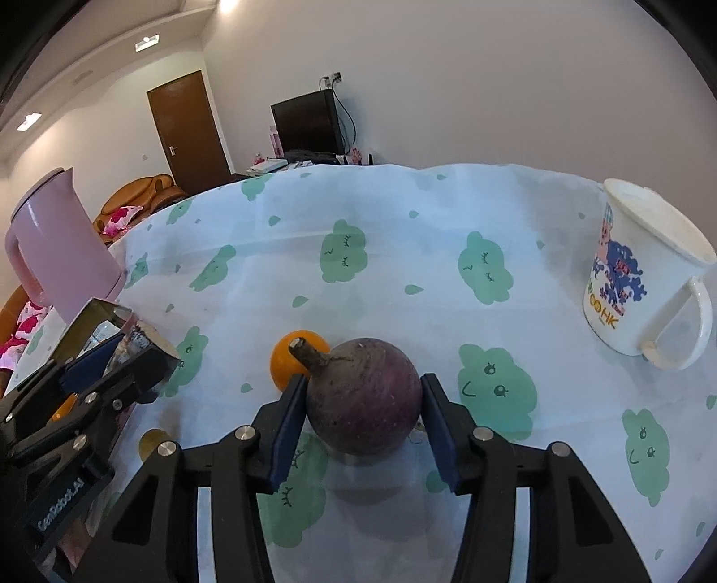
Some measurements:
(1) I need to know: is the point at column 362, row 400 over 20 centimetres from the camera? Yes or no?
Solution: No
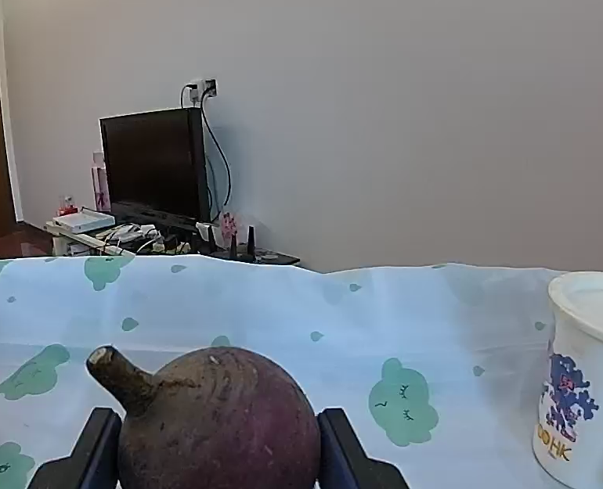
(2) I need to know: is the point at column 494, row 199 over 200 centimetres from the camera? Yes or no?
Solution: No
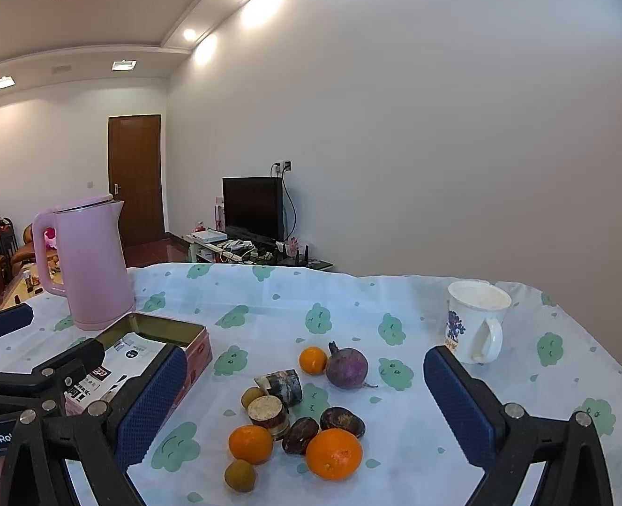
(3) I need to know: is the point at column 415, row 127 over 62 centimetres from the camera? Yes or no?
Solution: Yes
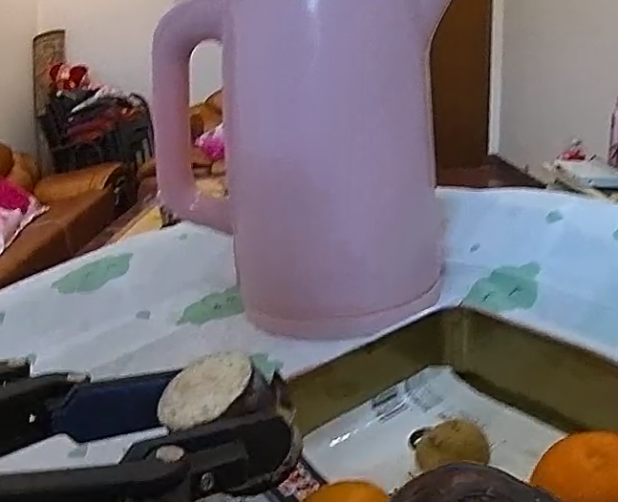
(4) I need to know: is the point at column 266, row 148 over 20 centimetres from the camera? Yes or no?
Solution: Yes
